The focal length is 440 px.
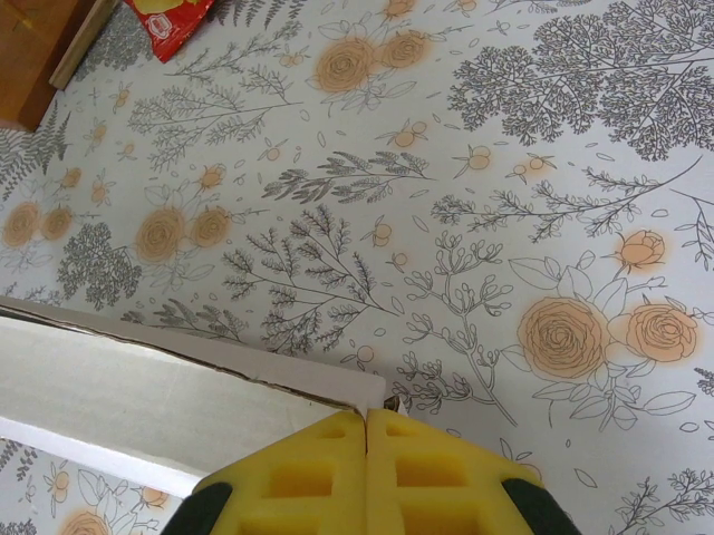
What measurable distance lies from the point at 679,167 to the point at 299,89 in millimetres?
231

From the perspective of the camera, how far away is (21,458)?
28.3 centimetres

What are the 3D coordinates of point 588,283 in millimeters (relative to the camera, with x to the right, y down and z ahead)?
(110, 8, 208)

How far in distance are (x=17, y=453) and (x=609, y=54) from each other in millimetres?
441

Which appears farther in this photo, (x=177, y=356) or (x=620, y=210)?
(x=620, y=210)

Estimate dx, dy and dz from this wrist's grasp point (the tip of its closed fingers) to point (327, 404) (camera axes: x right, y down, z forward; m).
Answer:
(-0.009, -0.004, 0.007)

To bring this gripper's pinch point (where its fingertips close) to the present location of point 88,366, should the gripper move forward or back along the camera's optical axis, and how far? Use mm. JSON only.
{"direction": "forward", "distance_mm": 31}

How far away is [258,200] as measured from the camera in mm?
285

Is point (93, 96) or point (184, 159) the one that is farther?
point (93, 96)

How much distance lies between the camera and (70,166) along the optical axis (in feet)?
1.165

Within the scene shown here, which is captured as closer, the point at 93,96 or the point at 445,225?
the point at 445,225

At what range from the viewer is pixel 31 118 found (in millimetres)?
381

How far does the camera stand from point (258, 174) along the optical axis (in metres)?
0.291

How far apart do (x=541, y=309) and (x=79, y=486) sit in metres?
0.289

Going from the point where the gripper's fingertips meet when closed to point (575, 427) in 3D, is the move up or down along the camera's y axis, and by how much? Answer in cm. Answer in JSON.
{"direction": "down", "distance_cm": 3.6}

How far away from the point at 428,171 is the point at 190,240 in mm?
164

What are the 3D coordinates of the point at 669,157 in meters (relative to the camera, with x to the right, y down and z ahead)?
(0.153, -0.054, 0.213)

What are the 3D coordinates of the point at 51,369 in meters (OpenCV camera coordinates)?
(-0.091, 0.030, 0.127)

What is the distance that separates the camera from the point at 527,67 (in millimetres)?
252

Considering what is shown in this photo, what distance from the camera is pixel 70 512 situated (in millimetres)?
260

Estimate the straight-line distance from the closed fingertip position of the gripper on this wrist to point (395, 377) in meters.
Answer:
0.133

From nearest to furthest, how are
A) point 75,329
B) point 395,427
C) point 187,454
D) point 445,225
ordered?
point 395,427 → point 187,454 → point 75,329 → point 445,225

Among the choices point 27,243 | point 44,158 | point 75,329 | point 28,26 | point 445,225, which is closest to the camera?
point 75,329

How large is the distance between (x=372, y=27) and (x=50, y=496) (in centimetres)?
36.8

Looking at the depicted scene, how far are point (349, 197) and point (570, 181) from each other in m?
0.122

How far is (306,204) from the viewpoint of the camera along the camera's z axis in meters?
0.272

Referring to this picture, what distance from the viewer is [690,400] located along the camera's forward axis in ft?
0.599
